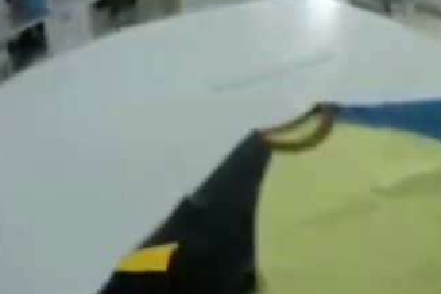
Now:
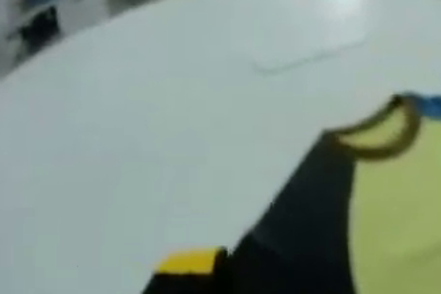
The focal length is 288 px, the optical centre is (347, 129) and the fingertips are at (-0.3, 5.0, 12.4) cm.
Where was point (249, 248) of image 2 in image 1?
[183, 207]
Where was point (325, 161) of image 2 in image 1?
[250, 150]
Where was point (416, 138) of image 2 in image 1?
[326, 136]
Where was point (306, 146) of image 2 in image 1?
[238, 140]
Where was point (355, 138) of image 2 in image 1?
[276, 135]
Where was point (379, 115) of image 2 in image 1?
[300, 118]
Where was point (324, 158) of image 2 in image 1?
[249, 148]
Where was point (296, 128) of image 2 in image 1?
[234, 130]
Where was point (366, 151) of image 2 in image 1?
[283, 144]
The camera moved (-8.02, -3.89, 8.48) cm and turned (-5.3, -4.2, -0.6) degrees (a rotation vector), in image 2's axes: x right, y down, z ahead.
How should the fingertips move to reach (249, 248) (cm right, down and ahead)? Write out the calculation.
Same point in image 1: (183, 207)
Lens distortion: large, but it has little effect on this depth
Without the rotation = (183, 207) rotated by (5.3, 4.2, 0.6) degrees = (212, 175)
Shift in y = 175 − 248 = -73 px
Pixels from centre = 175 − 129 = 46 px
Depth = (focal length × move down − pixels from centre × move ahead) ÷ shift = (288 × (-3.89) − 46 × 8.48) ÷ (-73) = (-1120.32 − 390.08) ÷ (-73) = -1510.4 ÷ (-73) = 20.7 cm
Right of the camera ≈ -7.9 cm
Down from the camera ≈ 9.5 cm
From the fingertips = (right, down, depth) − fingertips = (-7.9, 9.5, 20.7) − (-0.3, 5.0, 12.4) = (-7.6, 4.5, 8.3) cm
Between the fingers? no
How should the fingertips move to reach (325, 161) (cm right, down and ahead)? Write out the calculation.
Same point in image 1: (250, 150)
Lens distortion: too large to triangulate
Depth by eye ≈ 29.6 cm
Right of the camera = (x − centre x) × depth ÷ focal length = (325 − 347) × 29.6 ÷ 288 = -2.3 cm
Down from the camera = (y − centre y) × depth ÷ focal length = (161 − 129) × 29.6 ÷ 288 = 3.3 cm
From the fingertips = (right, down, depth) − fingertips = (-2.3, 3.3, 29.6) − (-0.3, 5.0, 12.4) = (-2.0, -1.7, 17.2) cm
Between the fingers? no
